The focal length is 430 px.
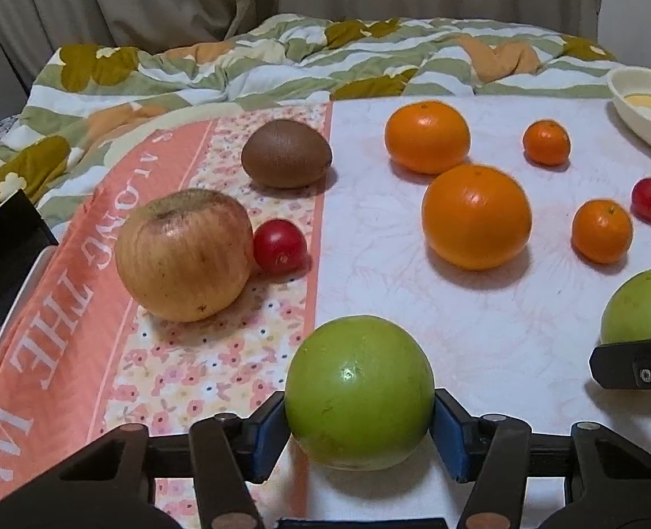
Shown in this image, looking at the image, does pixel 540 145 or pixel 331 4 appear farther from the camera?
pixel 331 4

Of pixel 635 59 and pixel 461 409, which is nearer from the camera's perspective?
pixel 461 409

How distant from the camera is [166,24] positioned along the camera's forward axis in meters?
1.18

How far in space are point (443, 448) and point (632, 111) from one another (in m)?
0.32

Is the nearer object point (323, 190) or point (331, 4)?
point (323, 190)

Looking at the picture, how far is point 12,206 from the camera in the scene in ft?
1.82

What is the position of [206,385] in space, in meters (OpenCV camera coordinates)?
(-0.057, 0.056, 0.194)

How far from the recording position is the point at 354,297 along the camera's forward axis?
0.716ft

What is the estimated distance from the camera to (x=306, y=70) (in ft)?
2.94

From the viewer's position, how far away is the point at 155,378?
20.1 cm

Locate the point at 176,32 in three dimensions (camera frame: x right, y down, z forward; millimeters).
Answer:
(-498, -766, 1210)

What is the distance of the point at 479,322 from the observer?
19.5 centimetres

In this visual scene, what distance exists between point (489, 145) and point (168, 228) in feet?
0.78

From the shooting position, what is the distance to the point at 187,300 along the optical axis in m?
0.19

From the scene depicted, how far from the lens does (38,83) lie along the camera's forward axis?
88.9cm

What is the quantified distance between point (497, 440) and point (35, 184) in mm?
996

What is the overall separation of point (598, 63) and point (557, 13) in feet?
1.86
